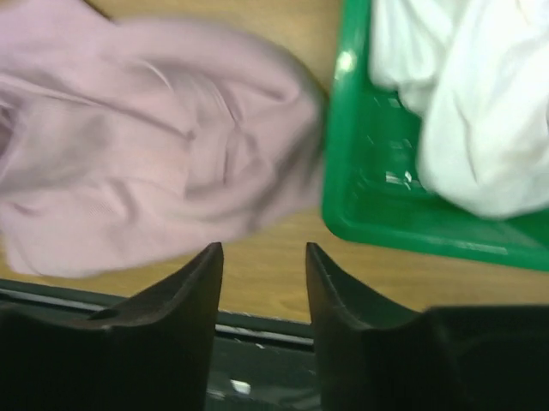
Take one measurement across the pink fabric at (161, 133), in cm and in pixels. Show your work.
Actual span ≈ 18.1 cm
Edges: (161, 19), (161, 259)
Span in pixels = 259 - 19 = 240 px
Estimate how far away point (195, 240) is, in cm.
26.6
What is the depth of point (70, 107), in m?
0.227
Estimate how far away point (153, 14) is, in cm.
23.2
